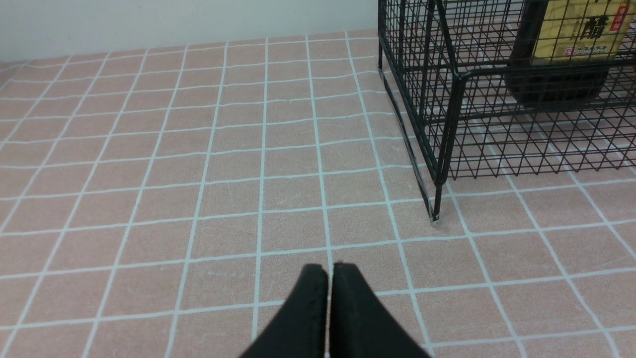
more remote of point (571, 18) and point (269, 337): point (571, 18)
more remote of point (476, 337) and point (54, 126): point (54, 126)
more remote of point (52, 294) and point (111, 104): point (111, 104)
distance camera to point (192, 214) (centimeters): 33.9
